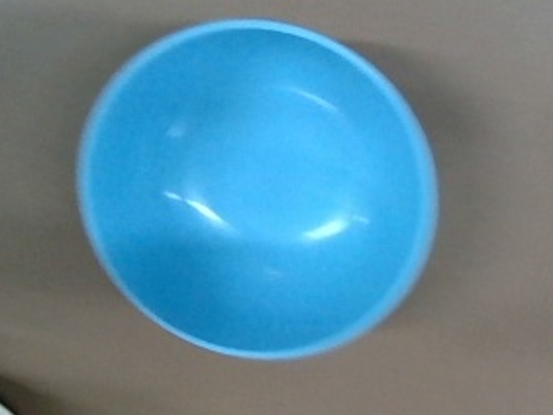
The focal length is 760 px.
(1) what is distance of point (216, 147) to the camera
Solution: 33.6 cm
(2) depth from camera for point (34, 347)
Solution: 39.0 cm
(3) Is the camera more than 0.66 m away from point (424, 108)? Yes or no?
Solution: no
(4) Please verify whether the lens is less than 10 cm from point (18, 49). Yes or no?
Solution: no
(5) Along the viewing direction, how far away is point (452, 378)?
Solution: 36.7 cm
